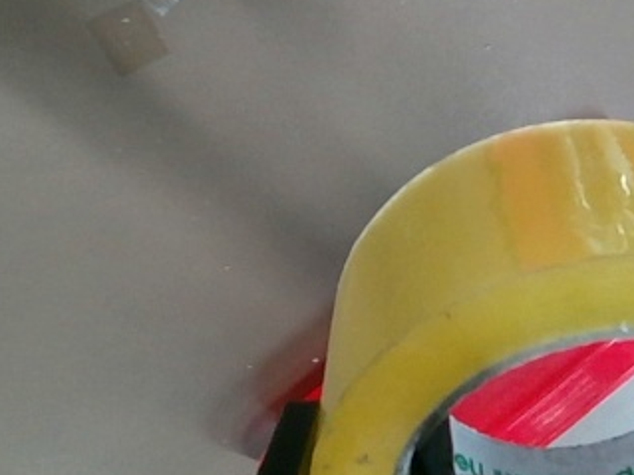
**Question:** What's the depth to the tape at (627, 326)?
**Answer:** 0.117 m

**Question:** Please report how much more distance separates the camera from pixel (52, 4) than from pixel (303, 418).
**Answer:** 0.151 m

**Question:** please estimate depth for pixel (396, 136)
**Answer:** 0.419 m

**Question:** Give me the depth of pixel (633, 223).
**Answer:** 0.116 m

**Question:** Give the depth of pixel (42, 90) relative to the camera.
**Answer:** 0.333 m

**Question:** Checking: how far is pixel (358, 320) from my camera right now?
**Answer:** 0.137 m

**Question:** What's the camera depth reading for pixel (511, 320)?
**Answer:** 0.118 m

